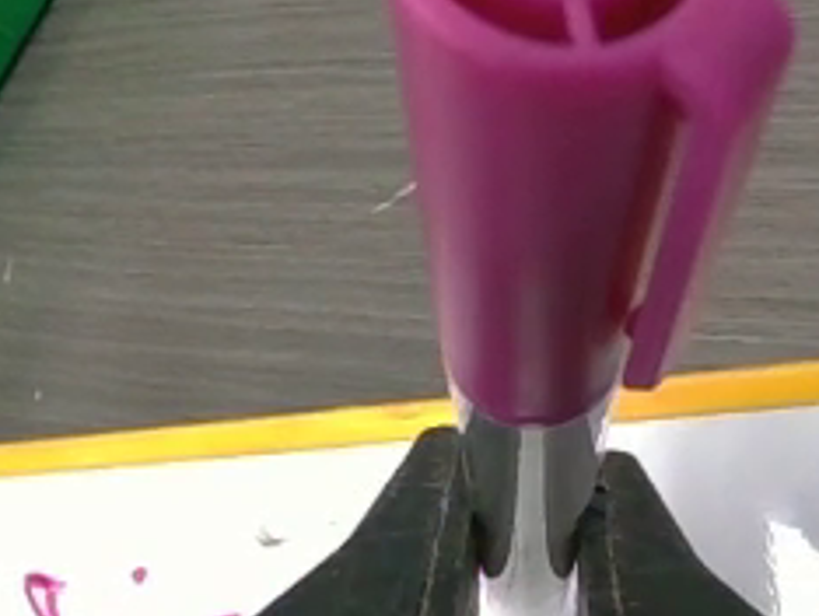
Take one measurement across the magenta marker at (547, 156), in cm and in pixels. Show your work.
Real size ≈ 1.6 cm
Edges: (413, 178), (762, 122)
Apparent size = √((762 − 413)² + (178 − 122)²) = 353 px
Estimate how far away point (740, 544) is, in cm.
19.0
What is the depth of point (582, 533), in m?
0.119
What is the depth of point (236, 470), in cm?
22.4
